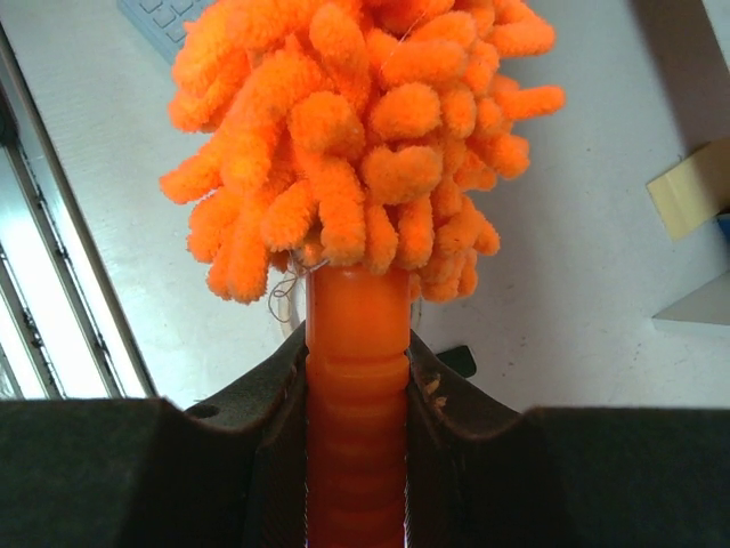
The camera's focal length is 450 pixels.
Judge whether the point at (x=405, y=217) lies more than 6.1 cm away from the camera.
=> Yes.
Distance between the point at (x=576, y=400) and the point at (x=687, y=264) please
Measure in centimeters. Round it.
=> Roughly 14 cm.
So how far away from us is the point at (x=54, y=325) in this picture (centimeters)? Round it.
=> Roughly 26 cm.
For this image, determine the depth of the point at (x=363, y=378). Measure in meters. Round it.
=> Roughly 0.10 m.
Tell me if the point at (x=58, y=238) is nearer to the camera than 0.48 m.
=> Yes.
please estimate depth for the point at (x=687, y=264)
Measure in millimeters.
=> Roughly 352 mm.
